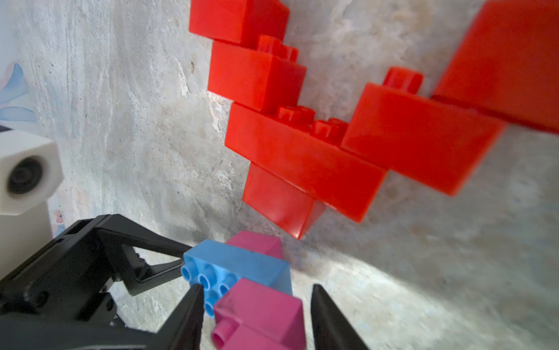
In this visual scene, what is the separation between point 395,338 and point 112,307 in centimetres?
19.4

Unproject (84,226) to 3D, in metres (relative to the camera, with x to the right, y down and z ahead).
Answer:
(-0.153, 0.037, 0.152)

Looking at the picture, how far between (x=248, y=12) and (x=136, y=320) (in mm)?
429

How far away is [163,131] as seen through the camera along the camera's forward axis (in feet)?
0.56

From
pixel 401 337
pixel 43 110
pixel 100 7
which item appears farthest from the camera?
pixel 43 110

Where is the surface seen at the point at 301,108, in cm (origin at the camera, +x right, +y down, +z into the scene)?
(1.0, -2.9, 10.0)

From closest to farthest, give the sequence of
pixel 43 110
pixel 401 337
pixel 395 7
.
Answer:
pixel 395 7
pixel 401 337
pixel 43 110

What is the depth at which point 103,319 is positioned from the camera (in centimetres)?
14.5

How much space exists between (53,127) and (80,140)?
0.427 ft

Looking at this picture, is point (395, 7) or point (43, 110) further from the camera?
point (43, 110)

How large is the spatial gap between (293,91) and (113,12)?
19.3cm

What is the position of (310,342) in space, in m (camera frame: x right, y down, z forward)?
(0.019, 0.100, 0.138)

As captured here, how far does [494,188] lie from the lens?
0.260ft

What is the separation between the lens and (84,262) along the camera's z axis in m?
0.14

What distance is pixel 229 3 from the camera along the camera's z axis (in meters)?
0.08

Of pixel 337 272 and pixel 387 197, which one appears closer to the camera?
pixel 387 197

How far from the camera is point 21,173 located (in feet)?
0.31

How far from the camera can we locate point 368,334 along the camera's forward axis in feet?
0.38

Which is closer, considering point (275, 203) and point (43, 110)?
point (275, 203)

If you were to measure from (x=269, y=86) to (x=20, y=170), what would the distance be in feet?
0.42

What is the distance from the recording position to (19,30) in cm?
32.5

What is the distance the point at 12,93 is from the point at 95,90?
0.42 m

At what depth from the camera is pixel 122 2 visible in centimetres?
16.2
